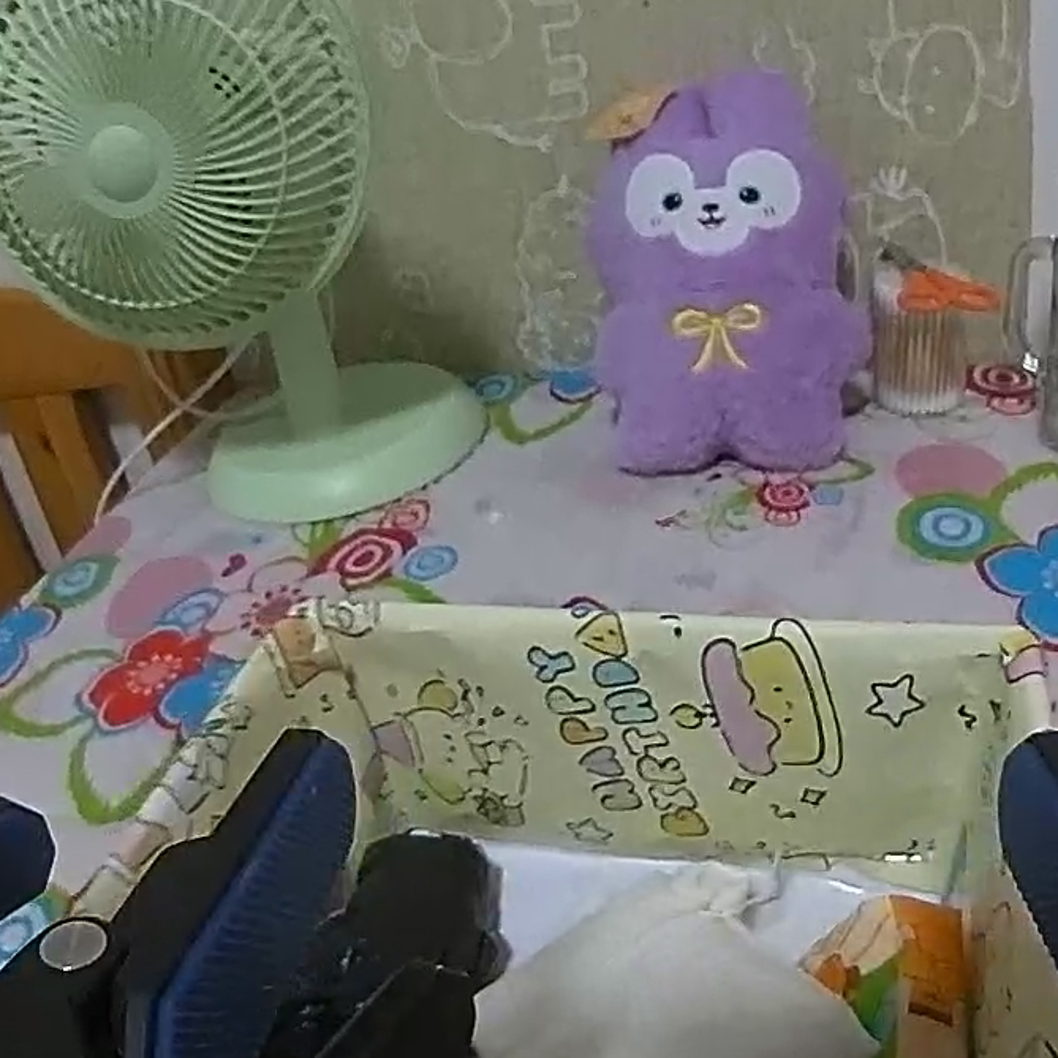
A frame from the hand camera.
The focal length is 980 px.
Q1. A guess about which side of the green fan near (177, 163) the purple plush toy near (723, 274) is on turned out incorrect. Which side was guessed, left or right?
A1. Left

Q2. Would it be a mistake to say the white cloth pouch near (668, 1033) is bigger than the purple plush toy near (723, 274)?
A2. Yes

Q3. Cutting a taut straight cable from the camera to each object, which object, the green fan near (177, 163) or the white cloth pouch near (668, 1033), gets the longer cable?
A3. The green fan

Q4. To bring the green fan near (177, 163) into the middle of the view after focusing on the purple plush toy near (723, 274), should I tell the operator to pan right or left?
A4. Left

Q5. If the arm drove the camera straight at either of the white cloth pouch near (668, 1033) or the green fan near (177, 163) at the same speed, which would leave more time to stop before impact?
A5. The green fan

